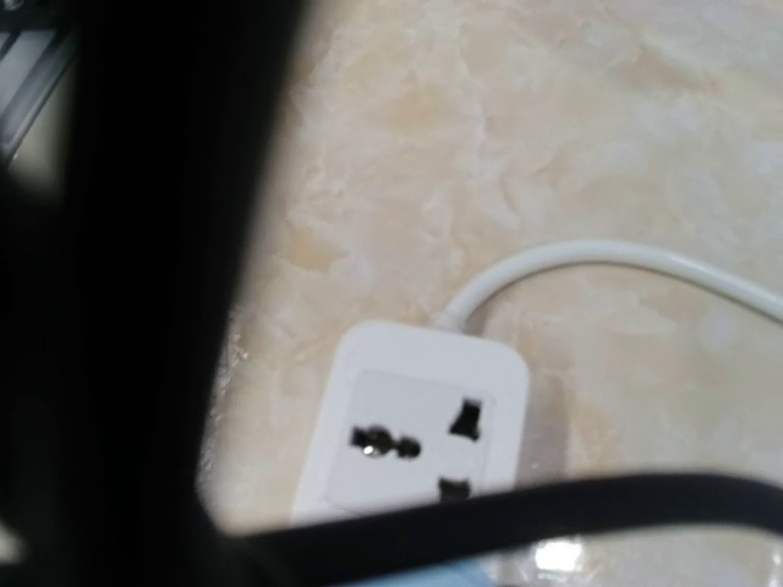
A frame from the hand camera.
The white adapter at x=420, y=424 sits 14cm from the camera.
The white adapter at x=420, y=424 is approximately 5cm in width.
